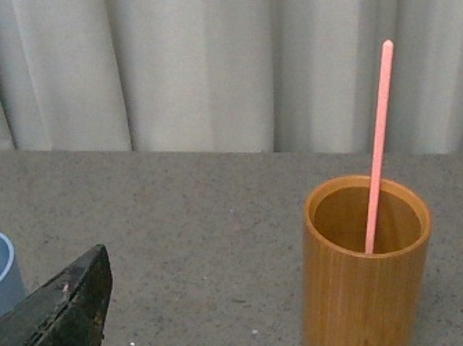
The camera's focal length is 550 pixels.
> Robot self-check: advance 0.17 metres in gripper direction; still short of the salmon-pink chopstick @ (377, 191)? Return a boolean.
True
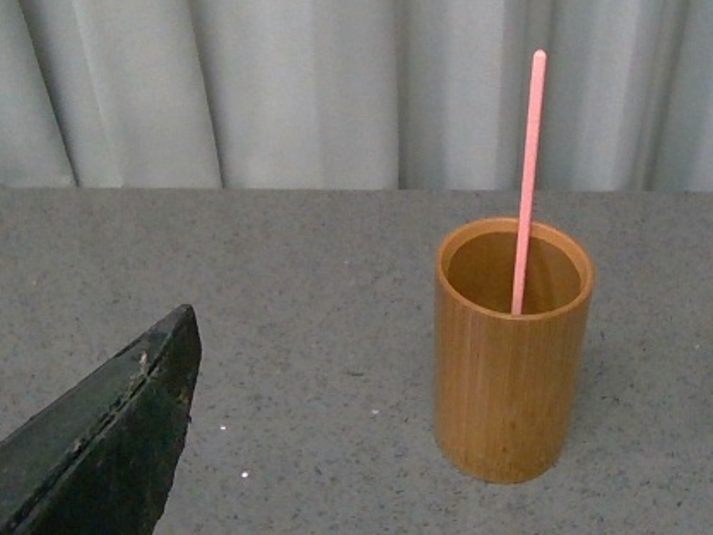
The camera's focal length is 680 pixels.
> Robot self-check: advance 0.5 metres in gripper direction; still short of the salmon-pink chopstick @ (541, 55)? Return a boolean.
False
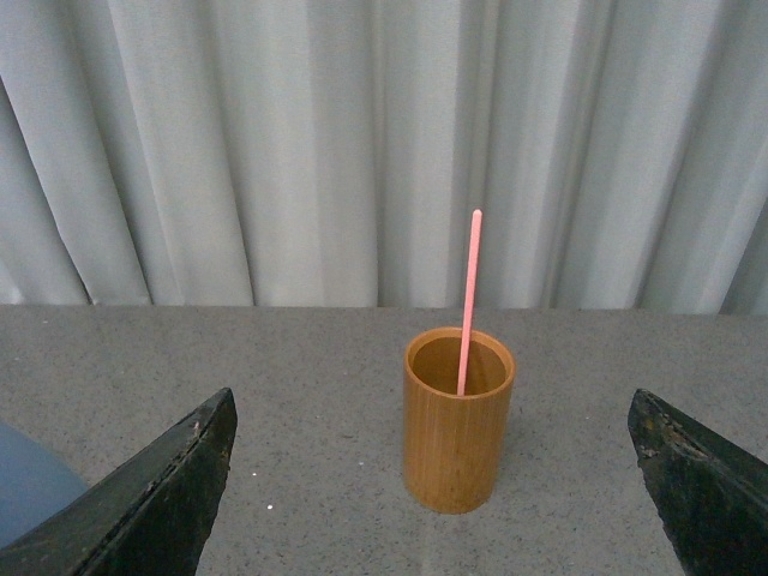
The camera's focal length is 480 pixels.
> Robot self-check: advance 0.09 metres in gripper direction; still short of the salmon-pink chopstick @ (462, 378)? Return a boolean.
True
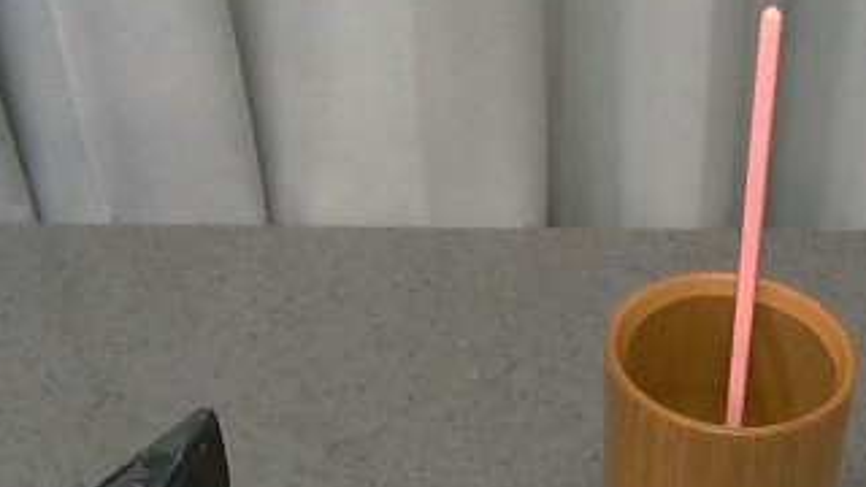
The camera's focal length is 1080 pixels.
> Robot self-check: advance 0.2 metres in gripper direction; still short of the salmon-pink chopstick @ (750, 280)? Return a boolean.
True
